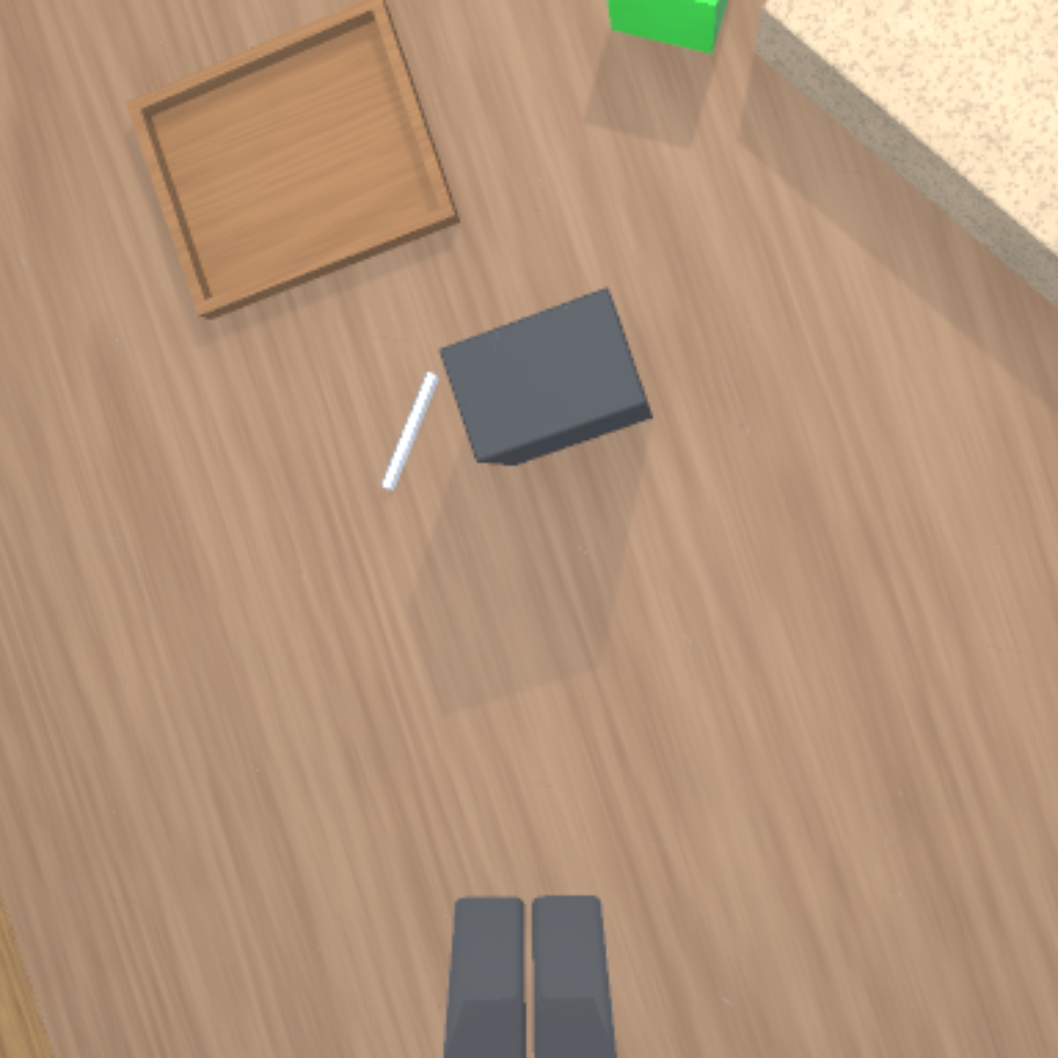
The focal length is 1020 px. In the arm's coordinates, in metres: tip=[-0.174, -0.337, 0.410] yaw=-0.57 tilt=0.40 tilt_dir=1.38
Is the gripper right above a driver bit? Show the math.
Driver bit: at (409, 431)
Going straight down, the gripper lands at: (634, 619)
Offset right in the picture ≈ -0.097 m
Offset up in the picture ≈ 0.081 m
Picture right, in the arm's axes = (cos(yaw), sin(yaw)) = (cos(-0.57), sin(-0.57)) = (0.842, -0.540)
Picture up, in the arm's axes = (-sin(yaw), cos(yaw)) = (0.540, 0.842)
Move = offset right × picture right + offset up × picture up = -0.097 × (0.842, -0.540) + 0.081 × (0.540, 0.842) = (-0.038, 0.121) m
Target = tip + move = (-0.174, -0.337) + (-0.038, 0.121) = (-0.212, -0.216) m
Distance to move = √((-0.038)² + 0.121²) = 0.127 m
Lined up (within 0.02 m)? 0.127 ≥ 0.02, so no
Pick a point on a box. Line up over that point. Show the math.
Box: at (546, 381)
Going straight down, the gripper lands at: (634, 619)
Offset right in the picture ≈ -0.026 m
Offset up in the picture ≈ 0.094 m
Picture right, in the arm's axes = (cos(yaw), sin(yaw)) = (cos(-0.57), sin(-0.57)) = (0.842, -0.540)
Picture up, in the arm's axes = (-sin(yaw), cos(yaw)) = (0.540, 0.842)
Move = offset right × picture right + offset up × picture up = -0.026 × (0.842, -0.540) + 0.094 × (0.540, 0.842) = (0.029, 0.093) m
Target = tip + move = (-0.174, -0.337) + (0.029, 0.093) = (-0.145, -0.244) m
Distance to move = √(0.029² + 0.093²) = 0.097 m
Lined up already (within 0.02 m)? 0.097 ≥ 0.02, so no
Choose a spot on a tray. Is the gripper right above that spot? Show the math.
Tray: at (293, 161)
Going straight down, the gripper lands at: (634, 619)
Offset right in the picture ≈ -0.149 m
Offset up in the picture ≈ 0.200 m
Picture right, in the arm's axes = (cos(yaw), sin(yaw)) = (cos(-0.57), sin(-0.57)) = (0.842, -0.540)
Picture up, in the arm's axes = (-sin(yaw), cos(yaw)) = (0.540, 0.842)
Move = offset right × picture right + offset up × picture up = -0.149 × (0.842, -0.540) + 0.200 × (0.540, 0.842) = (-0.017, 0.249) m
Target = tip + move = (-0.174, -0.337) + (-0.017, 0.249) = (-0.191, -0.088) m
Distance to move = √((-0.017)² + 0.249²) = 0.250 m
Lined up (within 0.02 m)? 0.250 ≥ 0.02, so no
